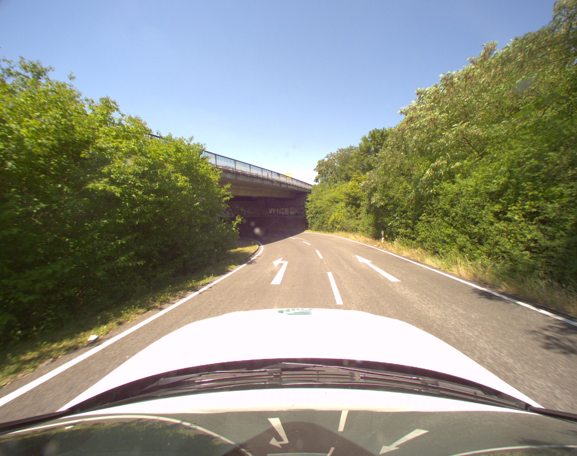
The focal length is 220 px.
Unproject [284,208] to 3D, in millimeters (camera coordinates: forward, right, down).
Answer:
(42009, -1595, -3575)

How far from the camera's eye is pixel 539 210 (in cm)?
496

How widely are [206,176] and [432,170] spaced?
31.2ft

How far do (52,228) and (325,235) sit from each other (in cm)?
2157

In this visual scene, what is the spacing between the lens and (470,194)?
7250 mm

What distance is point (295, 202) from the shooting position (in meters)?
39.9

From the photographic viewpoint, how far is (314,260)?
32.1ft

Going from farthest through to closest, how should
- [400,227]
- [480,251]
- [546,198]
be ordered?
[400,227], [480,251], [546,198]

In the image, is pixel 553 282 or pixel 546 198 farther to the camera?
pixel 546 198

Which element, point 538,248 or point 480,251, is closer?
point 538,248

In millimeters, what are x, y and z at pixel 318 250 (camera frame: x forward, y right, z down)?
(13126, 1563, 1430)

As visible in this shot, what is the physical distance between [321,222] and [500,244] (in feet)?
75.0

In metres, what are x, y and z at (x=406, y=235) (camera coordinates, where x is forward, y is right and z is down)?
(11.96, 6.31, 0.48)

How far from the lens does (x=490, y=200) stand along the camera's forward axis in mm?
6585

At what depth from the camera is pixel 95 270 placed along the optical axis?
448cm

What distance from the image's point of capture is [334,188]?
37.0 metres

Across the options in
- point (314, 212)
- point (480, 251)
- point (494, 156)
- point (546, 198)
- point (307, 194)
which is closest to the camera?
point (546, 198)

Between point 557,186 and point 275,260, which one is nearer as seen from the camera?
point 557,186

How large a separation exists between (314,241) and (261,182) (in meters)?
7.34

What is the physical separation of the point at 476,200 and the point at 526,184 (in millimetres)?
1493

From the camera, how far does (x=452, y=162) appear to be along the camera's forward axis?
8139mm

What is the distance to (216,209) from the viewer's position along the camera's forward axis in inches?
392

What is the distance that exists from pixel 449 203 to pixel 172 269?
10.2 metres
